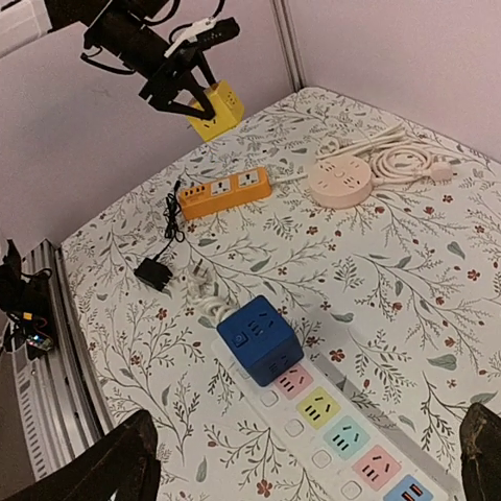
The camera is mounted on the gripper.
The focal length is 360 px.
Q1. Grasp planning: width of the blue cube at (264, 343)? [cm]
A1. 5.8 centimeters

Q2. Quick question, how long is the orange power strip at (206, 198)? [cm]
A2. 15.1 centimeters

Q3. Of the yellow cube at (230, 109) and the orange power strip at (206, 198), which one is farther from the camera?
A3. The orange power strip

Q4. How much distance separates the camera from the blue cube at (264, 343)? [cm]
A4. 31.9 centimeters

